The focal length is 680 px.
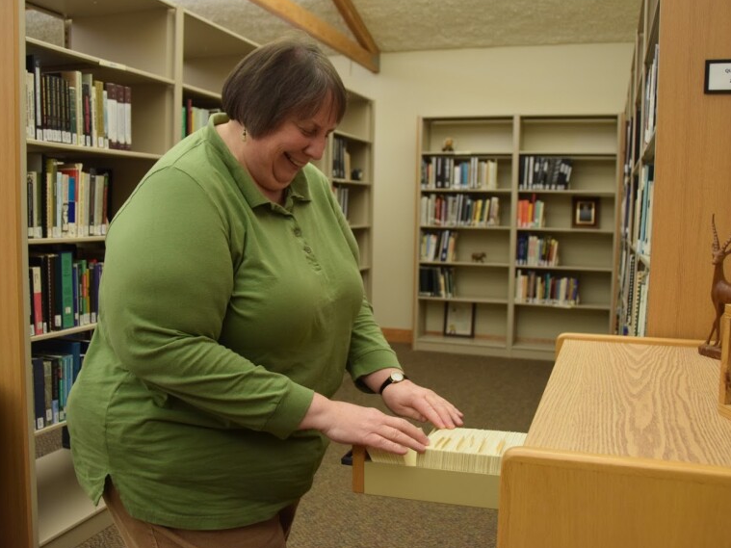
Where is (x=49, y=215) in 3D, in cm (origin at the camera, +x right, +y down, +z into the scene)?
(-110, -20, 236)

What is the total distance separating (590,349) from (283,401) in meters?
0.80

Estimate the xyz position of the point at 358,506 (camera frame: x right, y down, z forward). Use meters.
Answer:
(-0.03, 0.95, 2.76)

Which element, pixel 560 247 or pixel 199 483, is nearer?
pixel 199 483

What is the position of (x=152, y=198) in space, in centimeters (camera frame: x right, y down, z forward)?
(-29, -10, 94)

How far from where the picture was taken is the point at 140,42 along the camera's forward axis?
2.87 meters

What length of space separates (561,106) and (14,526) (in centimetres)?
490

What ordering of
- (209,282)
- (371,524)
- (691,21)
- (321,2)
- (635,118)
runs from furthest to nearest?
(321,2) → (635,118) → (371,524) → (691,21) → (209,282)

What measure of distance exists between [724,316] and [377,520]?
75.1 inches

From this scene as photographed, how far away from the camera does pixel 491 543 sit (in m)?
2.46

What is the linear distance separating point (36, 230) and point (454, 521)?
187 cm

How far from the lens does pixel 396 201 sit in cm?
618

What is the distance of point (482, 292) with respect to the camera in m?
5.95

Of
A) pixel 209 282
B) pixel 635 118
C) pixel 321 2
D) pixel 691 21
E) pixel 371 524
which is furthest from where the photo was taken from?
pixel 321 2

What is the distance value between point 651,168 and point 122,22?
2.23 meters

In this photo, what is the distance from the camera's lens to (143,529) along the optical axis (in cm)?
106

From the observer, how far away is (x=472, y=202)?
5664 mm

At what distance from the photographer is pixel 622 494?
2.47 feet

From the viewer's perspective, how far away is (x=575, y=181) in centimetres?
559

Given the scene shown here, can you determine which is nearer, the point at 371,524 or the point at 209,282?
the point at 209,282

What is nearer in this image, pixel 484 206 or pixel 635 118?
pixel 635 118

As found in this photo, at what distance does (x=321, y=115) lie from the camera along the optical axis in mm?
1069

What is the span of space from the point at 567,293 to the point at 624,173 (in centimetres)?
119
